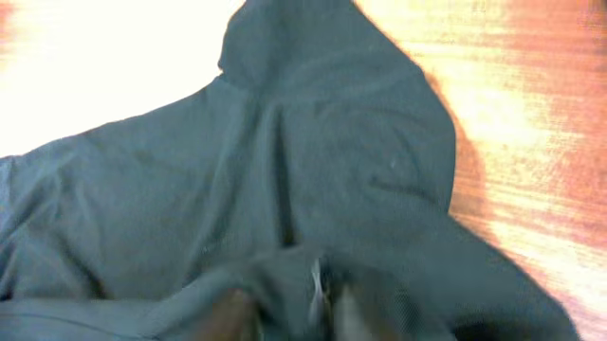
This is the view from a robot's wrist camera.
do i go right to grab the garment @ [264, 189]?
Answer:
nope
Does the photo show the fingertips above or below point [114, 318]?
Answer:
above
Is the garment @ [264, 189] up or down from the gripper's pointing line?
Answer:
down
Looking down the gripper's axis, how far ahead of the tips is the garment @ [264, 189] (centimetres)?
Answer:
15.7 centimetres
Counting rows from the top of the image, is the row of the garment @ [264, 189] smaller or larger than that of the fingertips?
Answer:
smaller
